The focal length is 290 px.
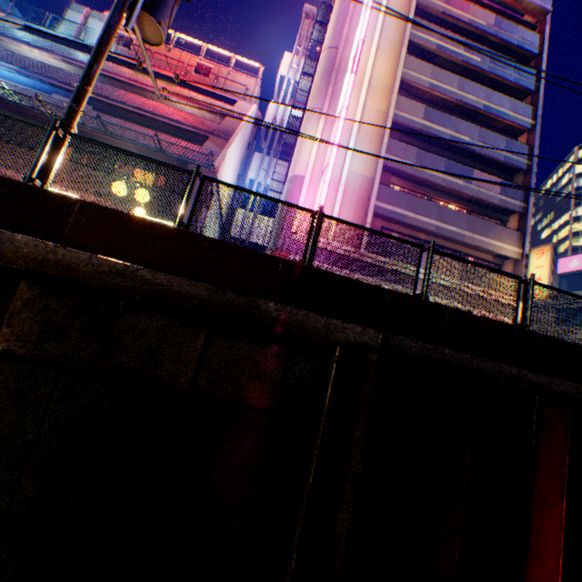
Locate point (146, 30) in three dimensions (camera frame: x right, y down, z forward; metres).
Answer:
(-3.20, -5.78, 6.45)

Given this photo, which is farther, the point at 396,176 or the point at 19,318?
the point at 396,176

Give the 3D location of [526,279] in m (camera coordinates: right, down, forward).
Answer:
(4.84, -0.23, 5.96)

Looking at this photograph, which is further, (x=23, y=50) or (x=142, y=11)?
(x=23, y=50)

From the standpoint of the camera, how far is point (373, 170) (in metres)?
17.3

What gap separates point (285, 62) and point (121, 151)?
24.1m

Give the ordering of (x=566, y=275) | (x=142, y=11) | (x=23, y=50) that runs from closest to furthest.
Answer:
(x=142, y=11)
(x=23, y=50)
(x=566, y=275)

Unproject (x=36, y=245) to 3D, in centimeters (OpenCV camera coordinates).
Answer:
(-318, -57, 364)

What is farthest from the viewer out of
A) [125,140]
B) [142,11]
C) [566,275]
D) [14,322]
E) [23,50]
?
[566,275]

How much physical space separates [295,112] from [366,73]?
6409mm

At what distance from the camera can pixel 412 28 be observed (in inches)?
755

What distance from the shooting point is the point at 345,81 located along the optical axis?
56.0 feet

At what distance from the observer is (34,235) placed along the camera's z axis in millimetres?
3988

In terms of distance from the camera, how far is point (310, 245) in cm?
517

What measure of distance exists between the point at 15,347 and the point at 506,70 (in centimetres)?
2943

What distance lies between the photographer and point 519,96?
70.3 feet

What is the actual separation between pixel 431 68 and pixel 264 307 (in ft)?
75.6

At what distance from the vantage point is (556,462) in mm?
3766

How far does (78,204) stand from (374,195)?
50.3 feet

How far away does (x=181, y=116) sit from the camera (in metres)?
17.5

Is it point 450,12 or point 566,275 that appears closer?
point 450,12

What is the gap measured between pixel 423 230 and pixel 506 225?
683cm

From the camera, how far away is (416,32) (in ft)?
63.0
